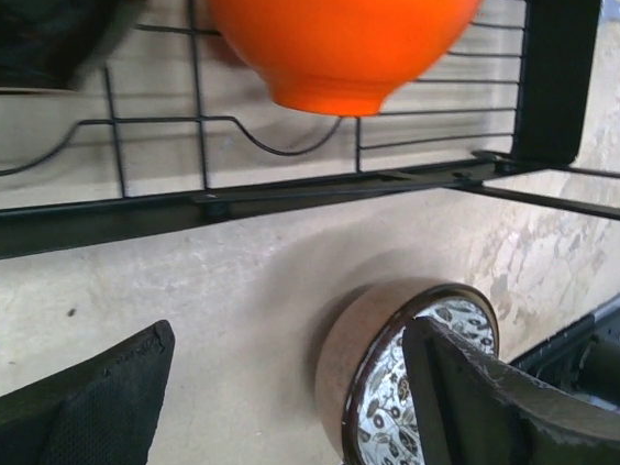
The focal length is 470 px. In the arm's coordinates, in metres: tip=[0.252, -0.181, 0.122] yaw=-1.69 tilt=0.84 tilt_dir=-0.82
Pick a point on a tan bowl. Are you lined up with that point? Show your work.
Tan bowl: pixel (361, 379)
Spot straight below the gripper: (175, 254)
Offset right in the picture ≈ 0.071 m
Offset up in the picture ≈ -0.063 m
Picture right, in the arm's axes = (cos(yaw), sin(yaw)) = (cos(-1.69), sin(-1.69)) = (-0.119, -0.993)
Picture up, in the arm's axes = (-sin(yaw), cos(yaw)) = (0.993, -0.119)
Move = offset right * picture right + offset up * picture up = 0.071 * (-0.119, -0.993) + (-0.063) * (0.993, -0.119) = (-0.071, -0.063) m
Target = tip + move = (0.252, -0.181) + (-0.071, -0.063) = (0.181, -0.244) m
Length of the move = sqrt((-0.071)^2 + (-0.063)^2) = 0.095 m
Lined up (within 0.02 m)? 0.095 >= 0.02, so no
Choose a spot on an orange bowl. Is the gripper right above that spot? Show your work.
Orange bowl: pixel (339, 37)
Spot straight below the gripper: (175, 254)
Offset right in the picture ≈ 0.023 m
Offset up in the picture ≈ 0.088 m
Picture right, in the arm's axes = (cos(yaw), sin(yaw)) = (cos(-1.69), sin(-1.69)) = (-0.119, -0.993)
Picture up, in the arm's axes = (-sin(yaw), cos(yaw)) = (0.993, -0.119)
Move = offset right * picture right + offset up * picture up = 0.023 * (-0.119, -0.993) + 0.088 * (0.993, -0.119) = (0.085, -0.033) m
Target = tip + move = (0.252, -0.181) + (0.085, -0.033) = (0.337, -0.214) m
Length of the move = sqrt(0.085^2 + (-0.033)^2) = 0.091 m
Lined up (within 0.02 m)? 0.091 >= 0.02, so no
